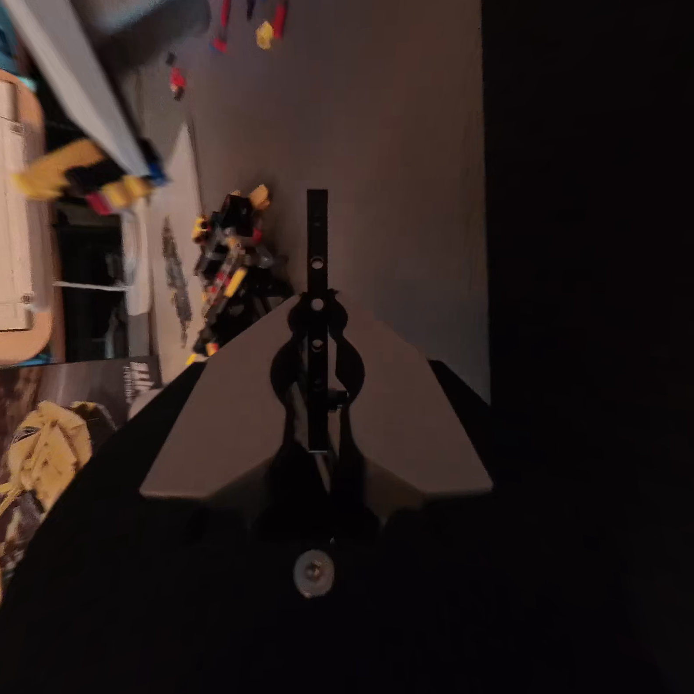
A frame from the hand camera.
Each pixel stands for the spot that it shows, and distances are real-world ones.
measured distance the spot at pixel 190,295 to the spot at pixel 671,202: 356 mm
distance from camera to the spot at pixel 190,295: 350 mm
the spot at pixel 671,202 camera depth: 79 mm
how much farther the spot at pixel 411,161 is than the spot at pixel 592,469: 54 mm
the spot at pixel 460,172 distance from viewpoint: 133 mm
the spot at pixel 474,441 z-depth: 77 mm
